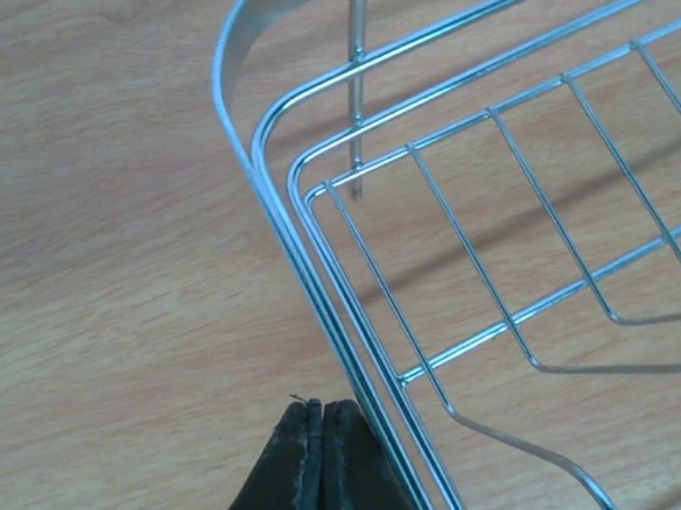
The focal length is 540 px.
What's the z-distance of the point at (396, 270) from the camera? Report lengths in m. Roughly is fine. 0.19 m
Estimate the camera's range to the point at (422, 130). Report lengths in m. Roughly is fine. 0.20 m
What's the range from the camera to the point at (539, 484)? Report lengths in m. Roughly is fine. 0.19 m
